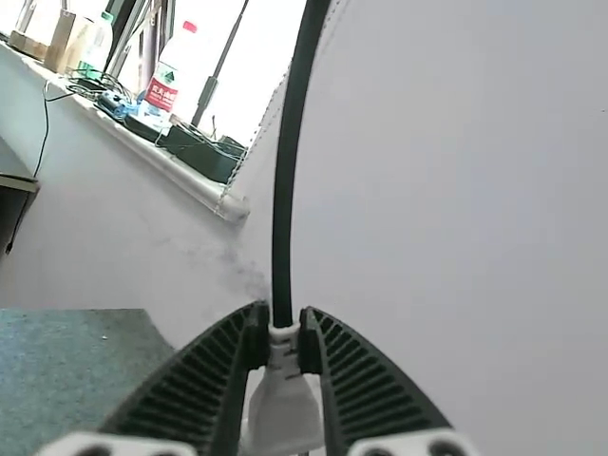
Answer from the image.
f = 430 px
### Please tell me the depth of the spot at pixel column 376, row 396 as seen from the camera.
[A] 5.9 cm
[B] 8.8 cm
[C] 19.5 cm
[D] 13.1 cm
B

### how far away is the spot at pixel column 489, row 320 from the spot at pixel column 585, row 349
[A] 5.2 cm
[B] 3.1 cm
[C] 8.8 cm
C

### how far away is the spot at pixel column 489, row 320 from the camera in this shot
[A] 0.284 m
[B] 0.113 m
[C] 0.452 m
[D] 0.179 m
C

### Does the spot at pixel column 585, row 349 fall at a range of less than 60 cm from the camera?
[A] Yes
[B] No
A

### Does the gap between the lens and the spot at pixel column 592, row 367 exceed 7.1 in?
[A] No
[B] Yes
B

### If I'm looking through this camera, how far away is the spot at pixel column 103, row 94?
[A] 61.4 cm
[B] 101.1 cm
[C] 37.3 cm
B

